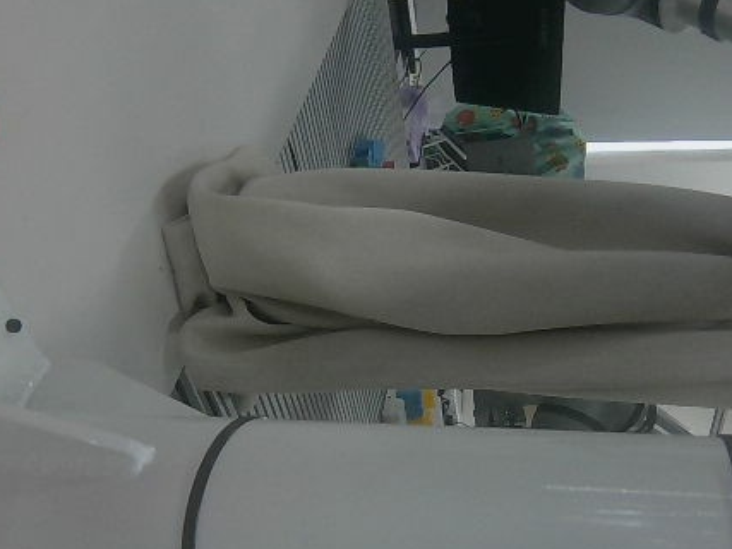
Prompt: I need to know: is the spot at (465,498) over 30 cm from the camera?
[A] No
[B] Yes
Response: B

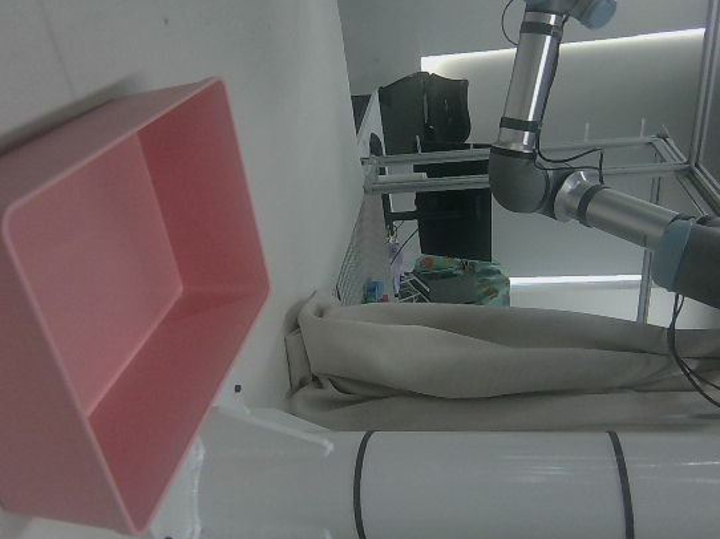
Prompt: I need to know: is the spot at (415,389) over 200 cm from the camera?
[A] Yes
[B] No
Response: B

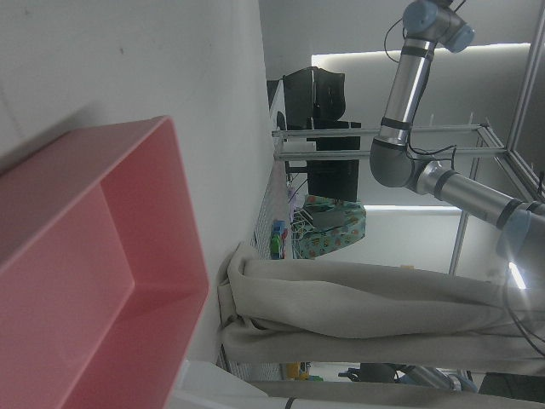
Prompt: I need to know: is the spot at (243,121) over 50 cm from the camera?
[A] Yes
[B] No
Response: A

